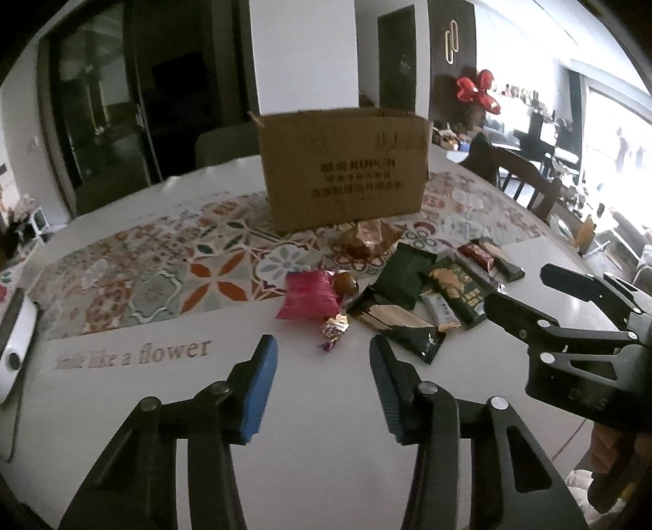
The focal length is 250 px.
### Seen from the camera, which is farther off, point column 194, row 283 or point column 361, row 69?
point column 361, row 69

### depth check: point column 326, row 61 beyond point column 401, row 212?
yes

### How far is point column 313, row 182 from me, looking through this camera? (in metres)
0.296

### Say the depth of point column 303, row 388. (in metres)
0.184

